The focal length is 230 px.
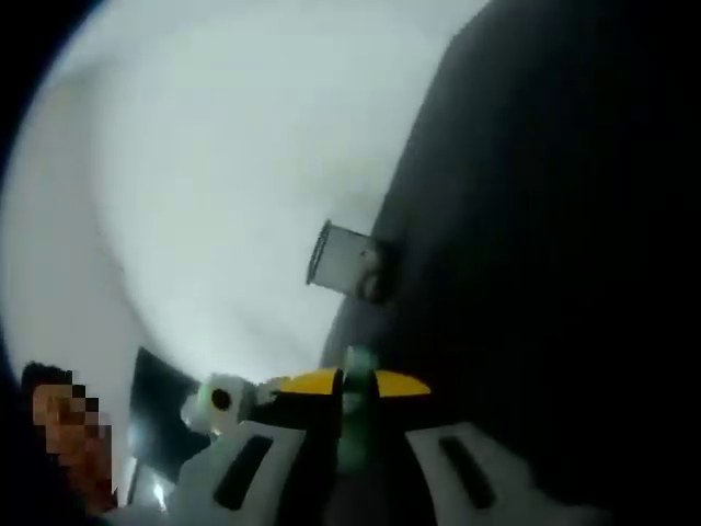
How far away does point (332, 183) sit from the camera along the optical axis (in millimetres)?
578

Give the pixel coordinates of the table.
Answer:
(548, 274)

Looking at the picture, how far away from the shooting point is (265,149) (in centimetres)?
52.9

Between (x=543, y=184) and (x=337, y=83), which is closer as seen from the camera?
(x=543, y=184)

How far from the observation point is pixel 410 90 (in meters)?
0.416

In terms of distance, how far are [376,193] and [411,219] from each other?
348 mm

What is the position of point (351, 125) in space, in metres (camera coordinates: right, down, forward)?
(-0.006, -0.340, 0.485)

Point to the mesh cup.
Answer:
[345, 261]

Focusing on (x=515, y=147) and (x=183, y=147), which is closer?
(x=515, y=147)

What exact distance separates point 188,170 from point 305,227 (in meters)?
0.449

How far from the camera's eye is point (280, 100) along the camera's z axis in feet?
1.470

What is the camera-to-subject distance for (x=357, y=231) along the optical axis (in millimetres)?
656

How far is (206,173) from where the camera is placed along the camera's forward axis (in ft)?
1.872

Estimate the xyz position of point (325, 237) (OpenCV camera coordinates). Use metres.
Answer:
(-0.034, -0.035, 0.279)

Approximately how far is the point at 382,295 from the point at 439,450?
0.236 metres

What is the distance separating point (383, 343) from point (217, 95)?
28.17 inches

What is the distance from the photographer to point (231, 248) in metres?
0.729

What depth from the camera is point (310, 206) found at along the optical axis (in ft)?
2.041

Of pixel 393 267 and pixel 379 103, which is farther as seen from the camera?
pixel 379 103
